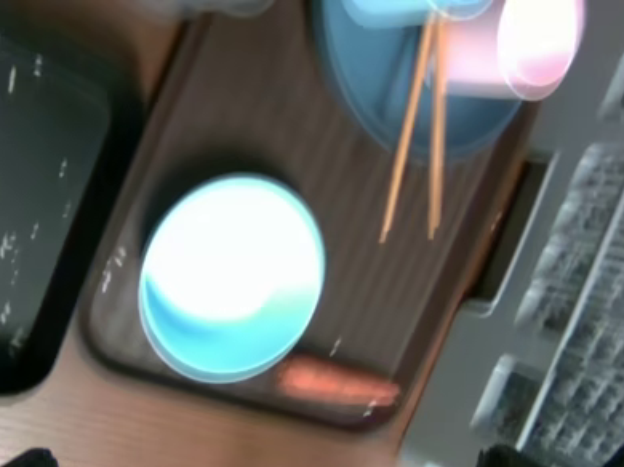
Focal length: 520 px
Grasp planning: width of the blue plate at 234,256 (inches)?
4.5 in
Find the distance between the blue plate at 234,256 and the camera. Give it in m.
About 0.349 m from the camera.
